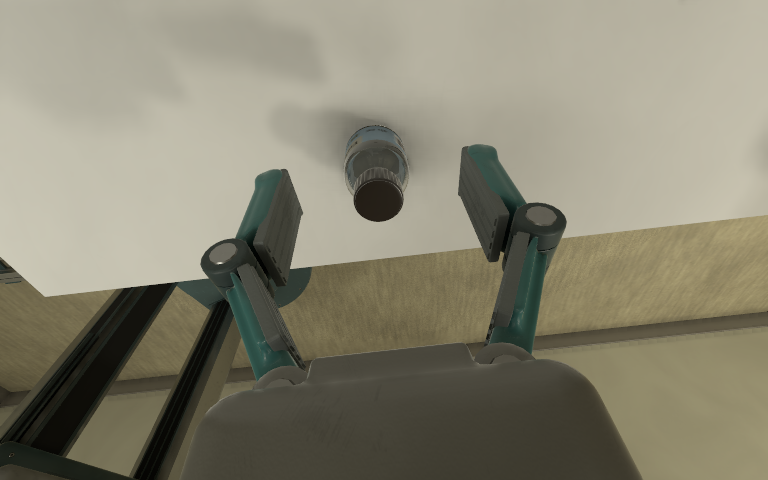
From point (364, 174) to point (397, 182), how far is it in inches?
0.74

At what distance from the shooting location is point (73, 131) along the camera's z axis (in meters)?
0.209

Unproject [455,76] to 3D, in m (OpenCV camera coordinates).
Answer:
(0.045, -0.103, 0.201)

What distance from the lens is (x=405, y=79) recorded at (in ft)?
0.658

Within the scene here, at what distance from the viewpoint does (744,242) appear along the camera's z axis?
131.8 centimetres

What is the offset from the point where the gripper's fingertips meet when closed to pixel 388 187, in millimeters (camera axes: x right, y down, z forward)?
(5, -8, 34)

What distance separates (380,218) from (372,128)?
0.066 m

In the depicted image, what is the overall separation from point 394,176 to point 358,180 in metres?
0.020

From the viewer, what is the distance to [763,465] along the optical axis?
114.9 centimetres

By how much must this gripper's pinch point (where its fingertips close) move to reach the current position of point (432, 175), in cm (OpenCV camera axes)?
(3.9, -2.9, 10.7)

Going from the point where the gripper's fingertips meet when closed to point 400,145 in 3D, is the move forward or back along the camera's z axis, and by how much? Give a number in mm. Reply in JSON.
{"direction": "forward", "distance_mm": 68}

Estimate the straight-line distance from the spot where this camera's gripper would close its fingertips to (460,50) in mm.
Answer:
121

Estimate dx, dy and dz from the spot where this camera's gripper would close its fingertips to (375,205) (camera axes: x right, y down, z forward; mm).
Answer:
(-2, 1, 41)

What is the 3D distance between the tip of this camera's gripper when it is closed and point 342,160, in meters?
0.107

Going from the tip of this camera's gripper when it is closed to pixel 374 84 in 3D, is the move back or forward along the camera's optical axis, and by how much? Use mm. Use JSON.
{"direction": "forward", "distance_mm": 66}

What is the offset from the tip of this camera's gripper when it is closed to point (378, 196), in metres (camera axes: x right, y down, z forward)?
(-0.001, -0.003, 0.037)

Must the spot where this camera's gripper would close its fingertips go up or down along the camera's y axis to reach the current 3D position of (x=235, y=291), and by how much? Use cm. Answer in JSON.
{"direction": "down", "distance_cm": 3.6}

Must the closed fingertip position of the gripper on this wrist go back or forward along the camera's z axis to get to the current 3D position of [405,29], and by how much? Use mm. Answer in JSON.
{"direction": "forward", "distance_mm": 49}

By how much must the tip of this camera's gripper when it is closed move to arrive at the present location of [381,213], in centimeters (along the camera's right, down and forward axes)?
(0.1, 0.5, 4.4)

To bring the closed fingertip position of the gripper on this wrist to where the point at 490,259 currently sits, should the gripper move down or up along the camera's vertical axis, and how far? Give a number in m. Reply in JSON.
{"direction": "down", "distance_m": 0.027}
